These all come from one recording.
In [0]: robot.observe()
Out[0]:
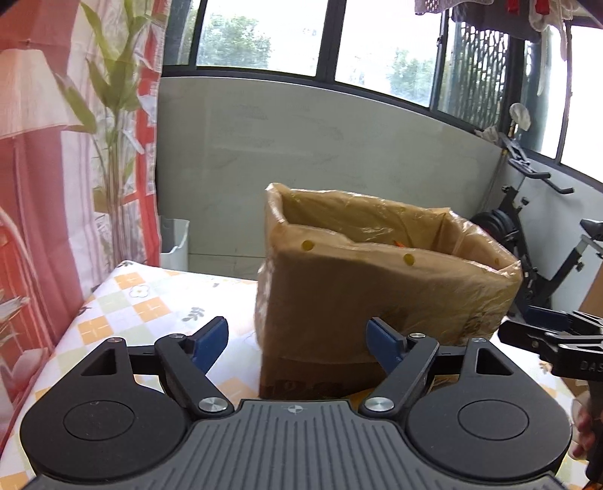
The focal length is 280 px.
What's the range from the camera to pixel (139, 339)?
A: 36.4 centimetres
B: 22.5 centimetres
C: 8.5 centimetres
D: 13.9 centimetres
A
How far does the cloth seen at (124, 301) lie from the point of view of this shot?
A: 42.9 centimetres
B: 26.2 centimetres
A
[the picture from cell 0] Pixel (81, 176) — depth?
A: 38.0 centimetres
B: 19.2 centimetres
A
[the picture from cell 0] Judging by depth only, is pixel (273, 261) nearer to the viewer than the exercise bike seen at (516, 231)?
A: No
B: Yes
B
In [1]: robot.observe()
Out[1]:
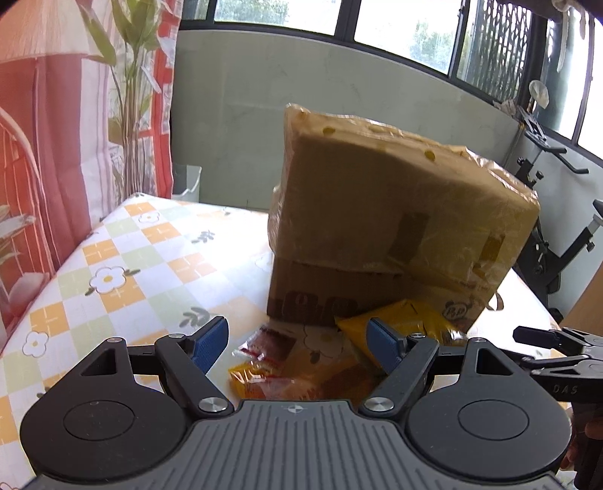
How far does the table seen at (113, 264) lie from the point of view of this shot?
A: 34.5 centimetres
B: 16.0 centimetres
A
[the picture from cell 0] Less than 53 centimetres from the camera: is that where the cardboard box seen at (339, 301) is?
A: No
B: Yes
B
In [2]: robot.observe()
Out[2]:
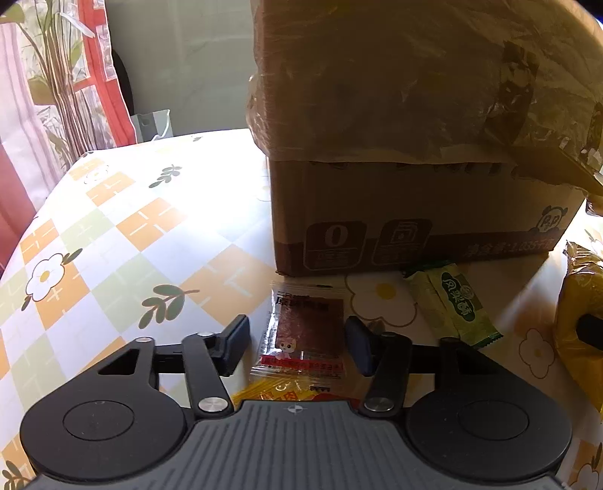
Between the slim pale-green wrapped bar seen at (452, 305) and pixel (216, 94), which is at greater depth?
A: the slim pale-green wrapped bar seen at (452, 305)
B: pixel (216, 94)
B
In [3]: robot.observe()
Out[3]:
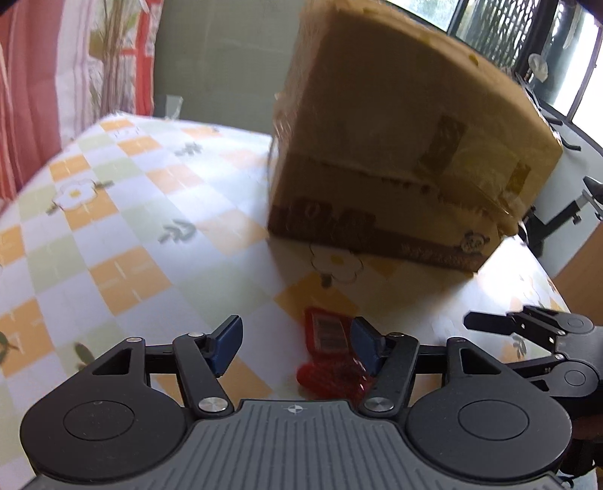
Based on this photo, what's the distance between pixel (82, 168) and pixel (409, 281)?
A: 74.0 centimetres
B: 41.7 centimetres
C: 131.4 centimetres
B
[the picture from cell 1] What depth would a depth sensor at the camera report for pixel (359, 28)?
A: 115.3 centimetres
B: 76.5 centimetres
A
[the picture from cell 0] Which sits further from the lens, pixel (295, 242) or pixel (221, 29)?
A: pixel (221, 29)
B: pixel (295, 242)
A
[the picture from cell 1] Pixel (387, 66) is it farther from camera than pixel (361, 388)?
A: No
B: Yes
B
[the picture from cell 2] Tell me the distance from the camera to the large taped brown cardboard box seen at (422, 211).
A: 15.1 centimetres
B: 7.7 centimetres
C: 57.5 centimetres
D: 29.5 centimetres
A
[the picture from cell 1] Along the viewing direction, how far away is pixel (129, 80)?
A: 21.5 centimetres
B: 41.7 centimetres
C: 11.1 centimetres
B
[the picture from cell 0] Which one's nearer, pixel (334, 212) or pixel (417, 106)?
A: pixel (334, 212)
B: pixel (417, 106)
A
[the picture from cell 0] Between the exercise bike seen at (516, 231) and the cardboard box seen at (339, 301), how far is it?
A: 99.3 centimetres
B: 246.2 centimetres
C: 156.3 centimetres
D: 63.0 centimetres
C
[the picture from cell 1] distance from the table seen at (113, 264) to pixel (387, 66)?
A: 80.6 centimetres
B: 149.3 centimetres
B
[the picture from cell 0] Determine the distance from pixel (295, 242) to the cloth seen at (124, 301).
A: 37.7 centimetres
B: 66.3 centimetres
A
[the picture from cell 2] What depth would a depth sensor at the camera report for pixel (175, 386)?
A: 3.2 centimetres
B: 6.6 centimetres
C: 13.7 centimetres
C
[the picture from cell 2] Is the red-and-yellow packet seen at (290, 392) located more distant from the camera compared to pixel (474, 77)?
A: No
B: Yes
B
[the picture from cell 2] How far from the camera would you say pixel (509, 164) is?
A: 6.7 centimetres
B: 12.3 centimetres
B
